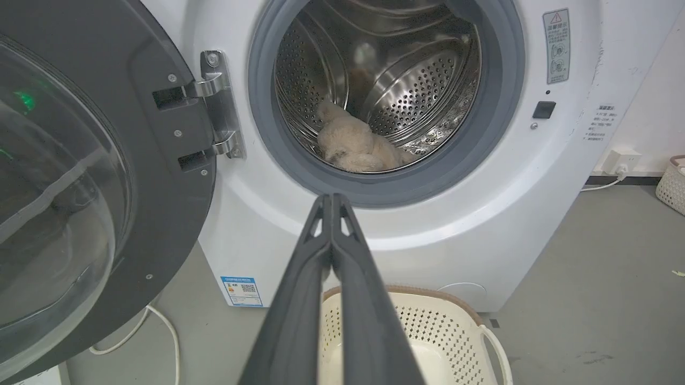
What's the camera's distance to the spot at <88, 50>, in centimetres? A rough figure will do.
21 centimetres

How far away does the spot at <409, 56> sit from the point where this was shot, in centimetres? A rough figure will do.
65 centimetres

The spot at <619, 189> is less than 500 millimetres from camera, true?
No

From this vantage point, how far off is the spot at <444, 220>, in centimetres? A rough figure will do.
43 centimetres

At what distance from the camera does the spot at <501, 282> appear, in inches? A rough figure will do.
20 inches

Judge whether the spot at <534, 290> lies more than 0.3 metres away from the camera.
Yes

